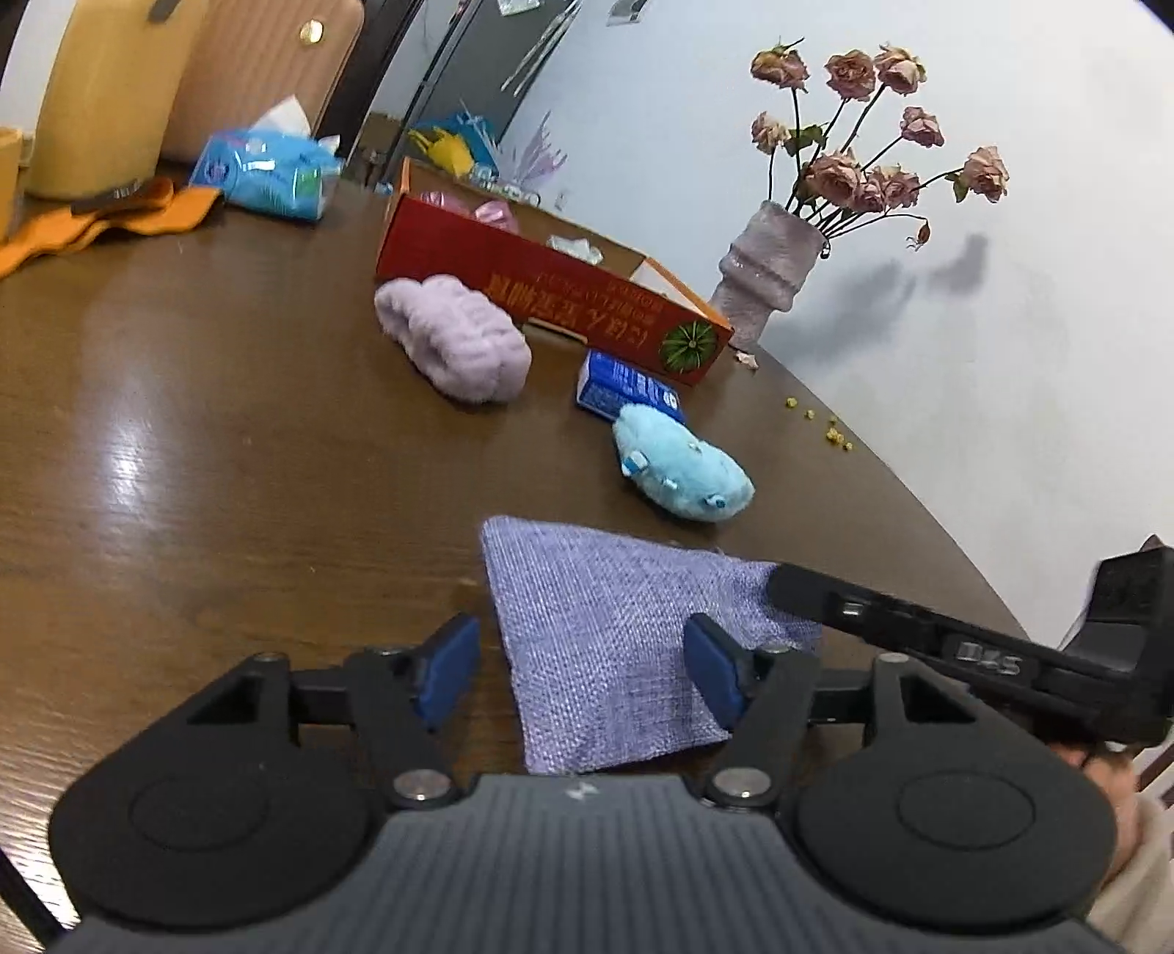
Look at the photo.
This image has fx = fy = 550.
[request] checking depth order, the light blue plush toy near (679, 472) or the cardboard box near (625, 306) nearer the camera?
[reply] The light blue plush toy
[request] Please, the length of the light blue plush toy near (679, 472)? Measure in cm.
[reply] 8.8 cm
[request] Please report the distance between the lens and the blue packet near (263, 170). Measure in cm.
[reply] 35.3 cm
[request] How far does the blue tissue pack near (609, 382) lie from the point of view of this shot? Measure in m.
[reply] 0.361 m
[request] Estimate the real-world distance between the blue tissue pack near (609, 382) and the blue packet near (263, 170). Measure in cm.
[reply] 35.8 cm
